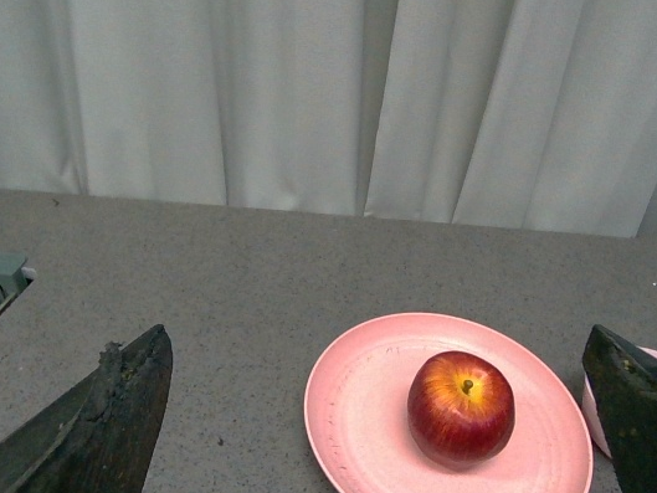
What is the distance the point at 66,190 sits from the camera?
0.74 meters

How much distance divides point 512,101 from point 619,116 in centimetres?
13.9

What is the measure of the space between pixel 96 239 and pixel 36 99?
21.2 cm

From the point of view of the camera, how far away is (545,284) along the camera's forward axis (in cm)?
59.9

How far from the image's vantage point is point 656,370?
0.08 m

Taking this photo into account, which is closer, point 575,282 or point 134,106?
point 575,282

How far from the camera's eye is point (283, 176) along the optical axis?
69.8 centimetres

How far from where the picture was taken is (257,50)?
604mm

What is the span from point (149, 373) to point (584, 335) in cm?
54.4

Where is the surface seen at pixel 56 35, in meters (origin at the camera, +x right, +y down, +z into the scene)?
(-0.343, -0.267, 0.621)

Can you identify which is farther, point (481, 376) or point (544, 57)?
point (544, 57)

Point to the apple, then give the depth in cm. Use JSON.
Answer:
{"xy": [461, 409], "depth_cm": 34.4}

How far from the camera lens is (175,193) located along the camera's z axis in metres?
0.72

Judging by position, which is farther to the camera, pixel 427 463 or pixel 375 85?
pixel 375 85

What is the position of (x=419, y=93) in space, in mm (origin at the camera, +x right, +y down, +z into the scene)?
(112, -188, 611)

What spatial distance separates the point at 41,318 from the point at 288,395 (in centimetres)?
27.8

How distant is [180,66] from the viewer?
0.62 m

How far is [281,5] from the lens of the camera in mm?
574
